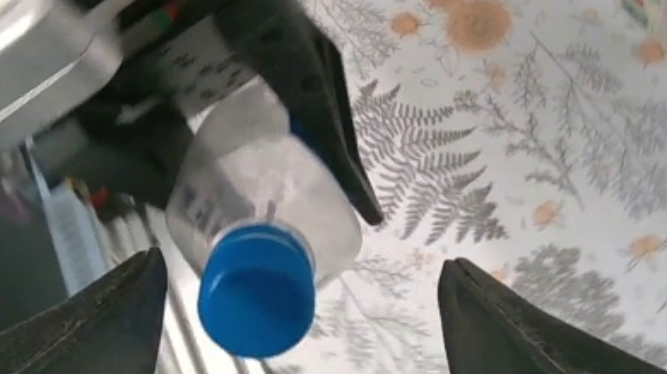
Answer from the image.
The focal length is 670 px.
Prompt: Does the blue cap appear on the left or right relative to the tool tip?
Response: Left.

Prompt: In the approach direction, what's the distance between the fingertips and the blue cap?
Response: 0.006 m.

